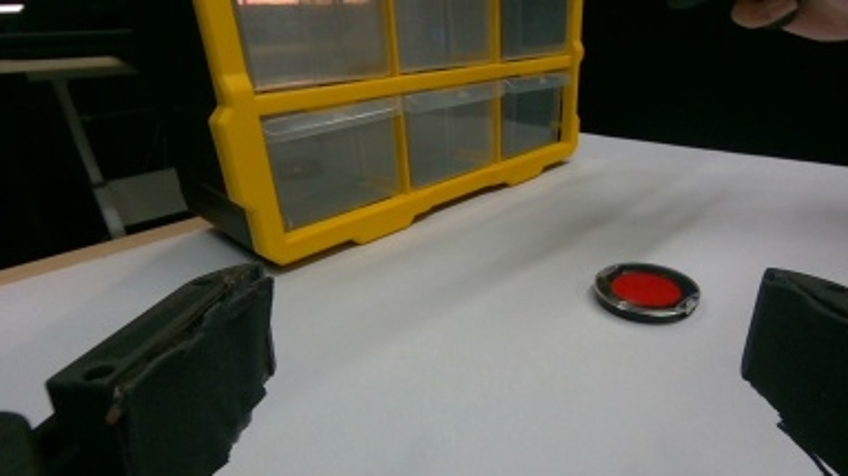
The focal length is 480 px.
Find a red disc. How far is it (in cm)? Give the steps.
Location: (649, 291)
Edge pixels: (611, 285), (679, 294)
Size in pixels = sqrt((679 - 611)^2 + (294 - 285)^2) = 69 px
Physical size: about 3.9 cm
Distance = focal length * physical size / size in pixels = 480 * 3.9 / 69 = 27.1 cm
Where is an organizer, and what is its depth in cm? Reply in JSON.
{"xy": [395, 102], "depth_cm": 37.4}
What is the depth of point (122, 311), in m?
0.307
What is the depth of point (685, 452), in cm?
19.1
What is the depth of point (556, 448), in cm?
19.6
